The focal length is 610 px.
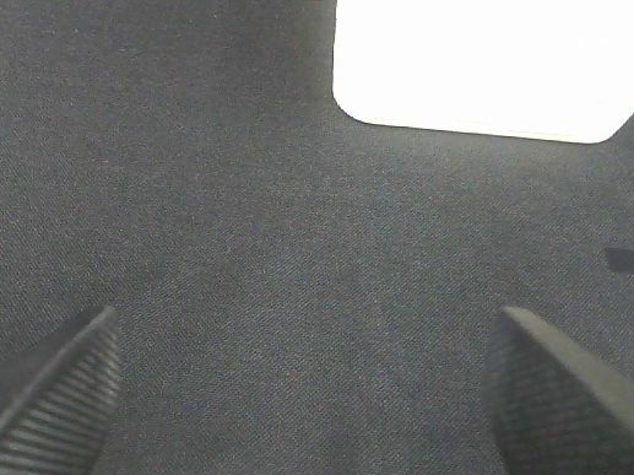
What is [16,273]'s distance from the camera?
1.212ft

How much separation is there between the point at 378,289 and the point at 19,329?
21.1 centimetres

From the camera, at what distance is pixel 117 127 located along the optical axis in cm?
43.2

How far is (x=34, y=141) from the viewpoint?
420 mm

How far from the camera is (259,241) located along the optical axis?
15.55 inches

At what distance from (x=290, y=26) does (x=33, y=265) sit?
27.5 centimetres

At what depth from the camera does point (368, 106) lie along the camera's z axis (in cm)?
43.2

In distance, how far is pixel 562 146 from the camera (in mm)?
458

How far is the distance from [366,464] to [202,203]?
18.8 centimetres

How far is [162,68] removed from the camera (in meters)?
0.47

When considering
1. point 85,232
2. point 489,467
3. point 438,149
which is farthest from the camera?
point 438,149

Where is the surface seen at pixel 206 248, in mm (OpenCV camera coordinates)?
(-70, 7, 389)

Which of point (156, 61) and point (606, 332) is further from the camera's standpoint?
point (156, 61)

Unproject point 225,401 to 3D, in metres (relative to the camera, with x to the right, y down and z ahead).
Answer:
(-0.050, 0.089, 0.343)

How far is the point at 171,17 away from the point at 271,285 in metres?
0.26

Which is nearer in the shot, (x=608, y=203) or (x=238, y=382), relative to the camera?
(x=238, y=382)

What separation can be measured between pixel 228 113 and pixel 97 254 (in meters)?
0.14

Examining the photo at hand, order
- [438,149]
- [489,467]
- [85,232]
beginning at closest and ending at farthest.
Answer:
[489,467] → [85,232] → [438,149]

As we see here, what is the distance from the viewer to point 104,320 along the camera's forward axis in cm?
11.0

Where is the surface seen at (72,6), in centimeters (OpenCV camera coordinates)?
(-20.0, -18.9, 49.0)

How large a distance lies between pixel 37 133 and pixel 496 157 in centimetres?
32.7

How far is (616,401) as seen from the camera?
8.7 centimetres
